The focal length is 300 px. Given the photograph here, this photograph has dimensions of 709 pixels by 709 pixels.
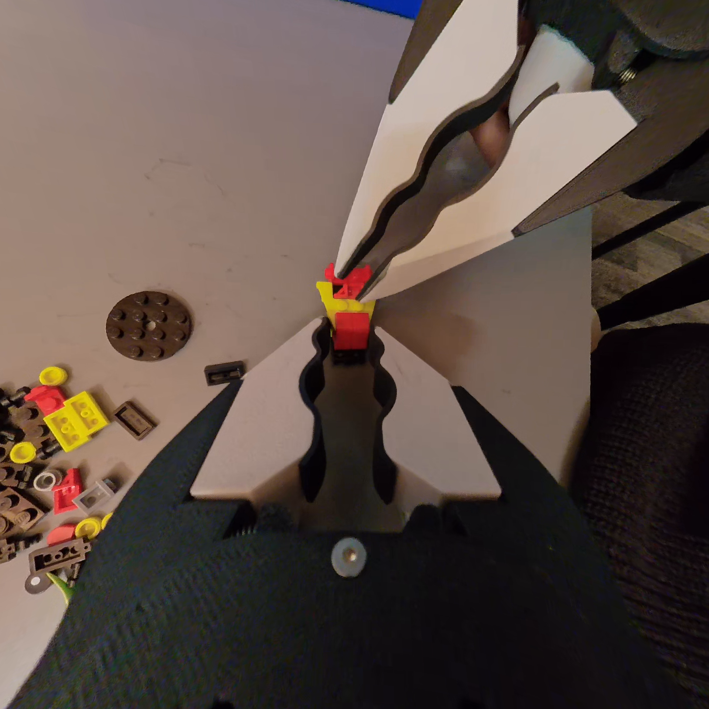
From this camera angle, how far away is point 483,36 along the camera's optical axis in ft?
0.300

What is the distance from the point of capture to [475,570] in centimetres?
4.9

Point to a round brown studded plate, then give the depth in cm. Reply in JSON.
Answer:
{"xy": [149, 325], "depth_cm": 13.3}

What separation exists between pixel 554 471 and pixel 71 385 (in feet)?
0.799

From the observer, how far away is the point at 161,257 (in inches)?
5.52

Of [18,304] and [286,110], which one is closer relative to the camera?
[18,304]

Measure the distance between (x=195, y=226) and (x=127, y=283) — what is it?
0.042 meters

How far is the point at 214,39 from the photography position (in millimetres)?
168

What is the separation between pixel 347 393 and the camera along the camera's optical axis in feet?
0.494

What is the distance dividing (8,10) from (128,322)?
16.6 cm

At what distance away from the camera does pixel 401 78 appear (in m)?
0.101

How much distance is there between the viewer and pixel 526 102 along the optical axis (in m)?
0.109

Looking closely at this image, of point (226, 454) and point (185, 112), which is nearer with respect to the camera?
point (226, 454)

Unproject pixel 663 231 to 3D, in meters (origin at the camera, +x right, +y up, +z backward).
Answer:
(1.438, 0.572, -1.387)

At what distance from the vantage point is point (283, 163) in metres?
0.165

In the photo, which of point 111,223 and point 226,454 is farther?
point 111,223

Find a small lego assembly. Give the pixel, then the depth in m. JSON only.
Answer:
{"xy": [345, 305], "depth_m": 0.140}

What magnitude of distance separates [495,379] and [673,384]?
0.101 m

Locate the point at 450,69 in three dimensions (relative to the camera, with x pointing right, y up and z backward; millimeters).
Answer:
(31, 92, -96)
